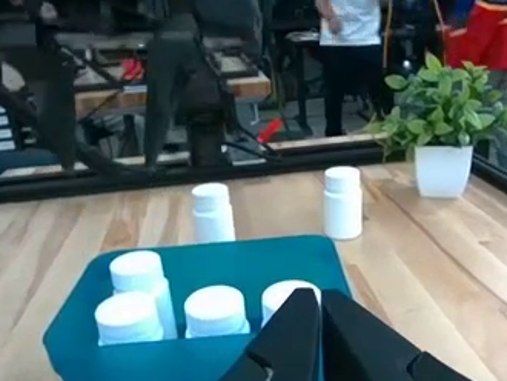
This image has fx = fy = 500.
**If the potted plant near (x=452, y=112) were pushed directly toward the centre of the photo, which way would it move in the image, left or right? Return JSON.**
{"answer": "left"}

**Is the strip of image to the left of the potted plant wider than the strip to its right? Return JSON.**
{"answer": "yes"}

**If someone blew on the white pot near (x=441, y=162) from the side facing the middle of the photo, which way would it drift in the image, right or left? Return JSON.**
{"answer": "right"}

